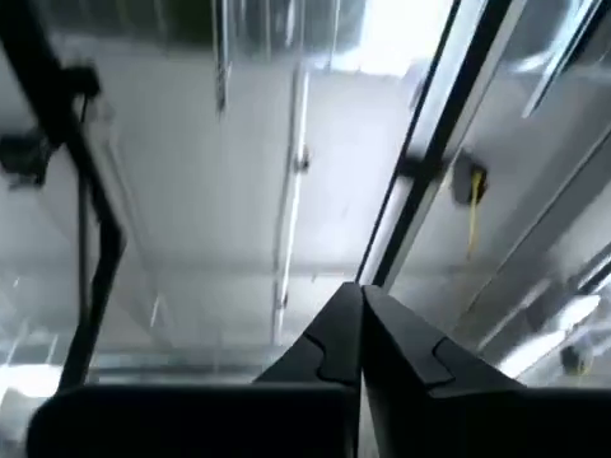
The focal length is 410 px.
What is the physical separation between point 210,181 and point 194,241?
62.4cm

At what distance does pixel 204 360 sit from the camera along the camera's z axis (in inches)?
152.95

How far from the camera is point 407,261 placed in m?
3.479

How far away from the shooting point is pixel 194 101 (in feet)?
7.598

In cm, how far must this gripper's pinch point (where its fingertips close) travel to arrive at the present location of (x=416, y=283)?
375.2

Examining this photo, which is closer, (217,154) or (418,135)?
(418,135)

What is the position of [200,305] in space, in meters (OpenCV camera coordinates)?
(-0.946, 0.697, 3.783)

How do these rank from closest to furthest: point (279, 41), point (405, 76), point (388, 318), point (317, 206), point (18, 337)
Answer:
point (388, 318)
point (279, 41)
point (405, 76)
point (317, 206)
point (18, 337)

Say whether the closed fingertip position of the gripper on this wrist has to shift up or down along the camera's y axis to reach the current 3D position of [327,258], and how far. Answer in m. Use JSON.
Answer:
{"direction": "down", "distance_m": 0.227}

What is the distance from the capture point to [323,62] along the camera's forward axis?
5.243ft

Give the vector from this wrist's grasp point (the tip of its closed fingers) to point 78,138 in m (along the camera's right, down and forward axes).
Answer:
(-0.434, -0.187, 0.671)

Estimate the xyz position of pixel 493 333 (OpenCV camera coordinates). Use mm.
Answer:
(2068, 1156, 4441)

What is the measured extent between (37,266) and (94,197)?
283.3cm

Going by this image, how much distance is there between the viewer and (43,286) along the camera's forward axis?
11.180ft

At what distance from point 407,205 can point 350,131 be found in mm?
943

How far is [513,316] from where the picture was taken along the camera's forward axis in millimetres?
4161

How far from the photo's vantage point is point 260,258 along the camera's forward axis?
3.364m

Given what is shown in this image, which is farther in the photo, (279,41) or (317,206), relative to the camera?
(317,206)

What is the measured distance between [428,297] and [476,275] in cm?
48.8

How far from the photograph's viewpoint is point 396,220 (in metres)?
1.814

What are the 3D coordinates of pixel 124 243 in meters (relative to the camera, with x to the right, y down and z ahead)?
(-0.445, 0.036, 1.034)

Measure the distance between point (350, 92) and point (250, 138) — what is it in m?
0.660

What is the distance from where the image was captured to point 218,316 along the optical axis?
391.4cm

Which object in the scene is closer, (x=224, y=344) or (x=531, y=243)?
(x=531, y=243)

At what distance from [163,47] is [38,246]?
2237 mm

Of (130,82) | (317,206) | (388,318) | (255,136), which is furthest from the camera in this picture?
(317,206)

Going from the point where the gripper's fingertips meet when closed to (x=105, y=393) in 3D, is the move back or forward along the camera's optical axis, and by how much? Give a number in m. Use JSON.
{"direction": "back", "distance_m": 0.072}
